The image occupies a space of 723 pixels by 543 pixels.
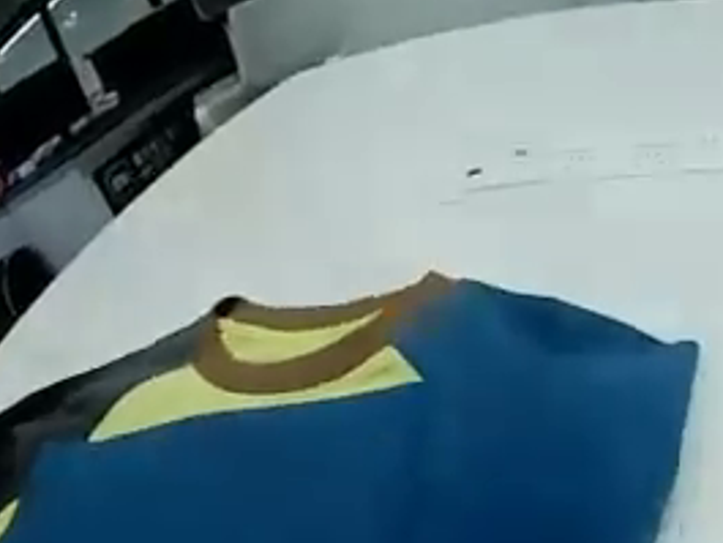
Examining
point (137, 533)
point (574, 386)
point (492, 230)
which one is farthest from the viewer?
point (492, 230)

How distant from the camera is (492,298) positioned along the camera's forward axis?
233 mm

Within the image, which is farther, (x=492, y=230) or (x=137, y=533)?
(x=492, y=230)

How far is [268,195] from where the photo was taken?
0.475 metres

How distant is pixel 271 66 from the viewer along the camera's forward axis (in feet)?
7.208

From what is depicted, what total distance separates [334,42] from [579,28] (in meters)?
1.599

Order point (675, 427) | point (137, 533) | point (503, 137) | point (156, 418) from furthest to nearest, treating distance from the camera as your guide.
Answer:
point (503, 137)
point (156, 418)
point (137, 533)
point (675, 427)

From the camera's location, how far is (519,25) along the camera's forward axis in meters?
0.757

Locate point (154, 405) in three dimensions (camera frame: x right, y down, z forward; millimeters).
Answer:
(-106, 61, 271)

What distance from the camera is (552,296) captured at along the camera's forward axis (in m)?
0.230

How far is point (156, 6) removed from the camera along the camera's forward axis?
3162 mm

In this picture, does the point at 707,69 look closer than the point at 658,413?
No

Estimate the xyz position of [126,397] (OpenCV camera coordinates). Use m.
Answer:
(-0.129, 0.061, 0.289)

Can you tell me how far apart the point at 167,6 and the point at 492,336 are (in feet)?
10.522

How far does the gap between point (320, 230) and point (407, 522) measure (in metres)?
0.239

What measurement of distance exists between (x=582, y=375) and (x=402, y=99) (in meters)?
0.453

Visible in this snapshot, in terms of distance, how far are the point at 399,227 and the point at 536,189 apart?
0.265ft

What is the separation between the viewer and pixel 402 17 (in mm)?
2381

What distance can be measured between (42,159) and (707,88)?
107.95 inches

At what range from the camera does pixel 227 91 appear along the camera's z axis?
86.30 inches

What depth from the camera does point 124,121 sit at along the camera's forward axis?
79.56 inches

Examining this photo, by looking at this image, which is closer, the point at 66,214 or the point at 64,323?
the point at 64,323

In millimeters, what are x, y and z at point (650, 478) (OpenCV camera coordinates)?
(79, 56, 137)
